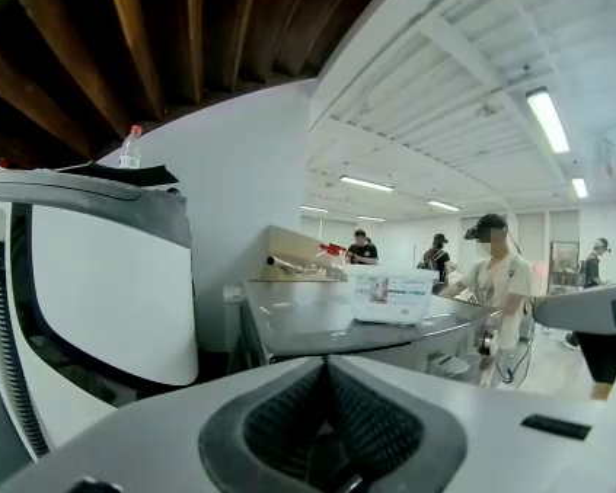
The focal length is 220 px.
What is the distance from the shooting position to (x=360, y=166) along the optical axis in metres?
3.79

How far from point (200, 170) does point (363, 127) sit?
2.12 m

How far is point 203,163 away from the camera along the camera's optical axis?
1383mm

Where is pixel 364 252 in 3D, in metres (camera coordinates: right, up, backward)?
(0.860, -0.085, -3.254)

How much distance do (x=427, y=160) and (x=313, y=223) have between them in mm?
2683

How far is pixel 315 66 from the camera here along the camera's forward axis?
1.57 meters

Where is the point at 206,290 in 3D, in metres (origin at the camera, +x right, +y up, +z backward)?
(-0.714, -0.299, -1.457)

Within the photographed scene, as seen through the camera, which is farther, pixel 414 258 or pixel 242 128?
pixel 414 258

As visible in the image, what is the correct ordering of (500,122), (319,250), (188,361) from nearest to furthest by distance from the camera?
1. (188,361)
2. (319,250)
3. (500,122)

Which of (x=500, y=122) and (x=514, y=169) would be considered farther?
(x=514, y=169)

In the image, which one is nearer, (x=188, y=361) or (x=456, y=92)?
(x=188, y=361)

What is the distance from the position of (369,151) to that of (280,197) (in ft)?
7.16

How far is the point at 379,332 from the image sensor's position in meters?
0.31

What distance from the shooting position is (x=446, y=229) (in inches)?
204.37

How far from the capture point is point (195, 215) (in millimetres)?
1393

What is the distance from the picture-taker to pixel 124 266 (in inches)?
11.14

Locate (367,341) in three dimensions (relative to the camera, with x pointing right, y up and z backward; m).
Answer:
(0.082, -0.133, -0.283)

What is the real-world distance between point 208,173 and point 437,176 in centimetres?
397.7

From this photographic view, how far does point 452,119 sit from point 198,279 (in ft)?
9.89

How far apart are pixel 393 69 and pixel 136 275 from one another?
2259mm

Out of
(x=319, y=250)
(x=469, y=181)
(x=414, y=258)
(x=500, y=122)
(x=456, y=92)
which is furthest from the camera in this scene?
(x=414, y=258)

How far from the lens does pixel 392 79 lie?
1.67m

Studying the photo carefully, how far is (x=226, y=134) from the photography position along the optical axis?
4.714 ft
